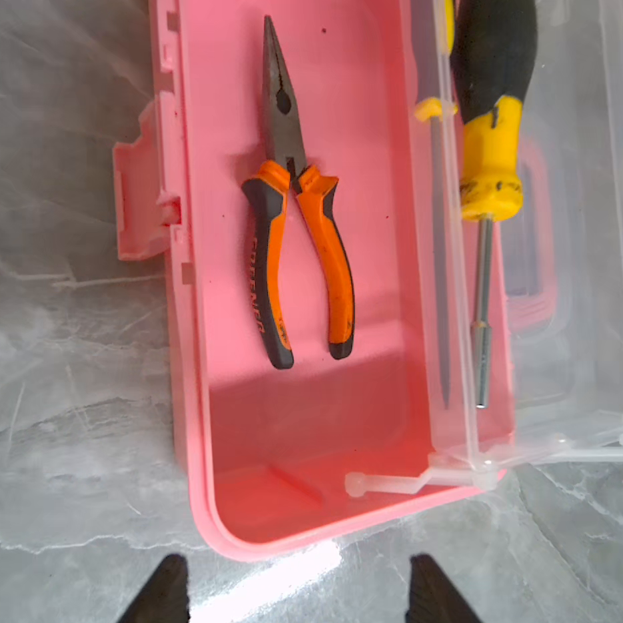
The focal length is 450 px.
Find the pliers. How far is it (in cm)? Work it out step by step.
Location: (283, 172)
Edges: (246, 196), (337, 183)
Apparent span = √((337 - 246)² + (196 - 183)²) = 92 px
True span ≈ 4.7 cm
Distance = focal length · true span / apparent span = 450 · 4.7 / 92 = 23.0 cm
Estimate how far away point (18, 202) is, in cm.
19.1
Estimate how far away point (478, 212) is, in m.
0.188
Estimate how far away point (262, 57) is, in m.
0.230
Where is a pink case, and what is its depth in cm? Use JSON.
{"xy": [306, 424], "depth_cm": 24.3}
